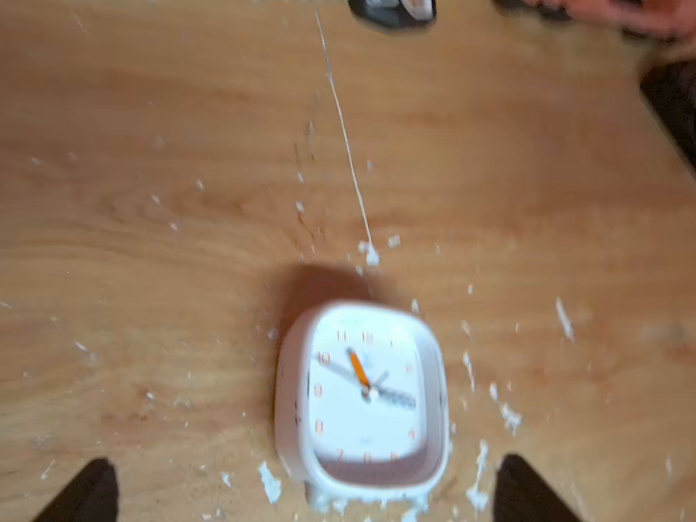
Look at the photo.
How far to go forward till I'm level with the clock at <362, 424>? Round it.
approx. 12cm

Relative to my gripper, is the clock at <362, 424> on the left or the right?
right

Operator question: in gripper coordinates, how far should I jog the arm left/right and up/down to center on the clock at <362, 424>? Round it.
right: 3cm, down: 12cm

